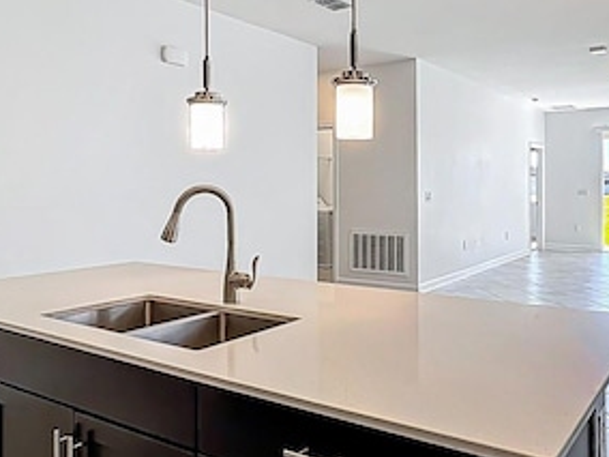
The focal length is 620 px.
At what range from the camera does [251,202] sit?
539cm

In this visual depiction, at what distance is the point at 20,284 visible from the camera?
254 centimetres

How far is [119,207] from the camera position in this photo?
430cm

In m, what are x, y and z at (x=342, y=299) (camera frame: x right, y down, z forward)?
(0.14, 0.24, 2.14)

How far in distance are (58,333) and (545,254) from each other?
9787 mm

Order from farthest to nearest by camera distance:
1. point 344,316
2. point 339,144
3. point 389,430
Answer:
1. point 339,144
2. point 344,316
3. point 389,430

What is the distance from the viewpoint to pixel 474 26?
206 inches

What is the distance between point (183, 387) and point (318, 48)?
5215 millimetres

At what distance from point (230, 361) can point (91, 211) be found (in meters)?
2.98

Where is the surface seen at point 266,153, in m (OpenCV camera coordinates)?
(-0.30, -0.68, 5.52)

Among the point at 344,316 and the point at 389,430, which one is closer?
the point at 389,430

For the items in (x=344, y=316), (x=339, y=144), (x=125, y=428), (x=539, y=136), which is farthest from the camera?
(x=539, y=136)

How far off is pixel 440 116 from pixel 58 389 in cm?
630

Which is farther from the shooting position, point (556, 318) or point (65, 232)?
point (65, 232)

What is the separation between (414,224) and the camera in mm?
6868

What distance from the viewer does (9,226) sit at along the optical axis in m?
3.76

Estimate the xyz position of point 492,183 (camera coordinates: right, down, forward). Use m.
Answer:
(2.79, -0.68, 8.82)

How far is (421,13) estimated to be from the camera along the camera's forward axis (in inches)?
192

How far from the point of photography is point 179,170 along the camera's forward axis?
15.4 ft

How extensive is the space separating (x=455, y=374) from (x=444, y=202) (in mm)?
6404

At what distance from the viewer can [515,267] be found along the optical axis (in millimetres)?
8821

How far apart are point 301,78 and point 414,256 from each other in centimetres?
239
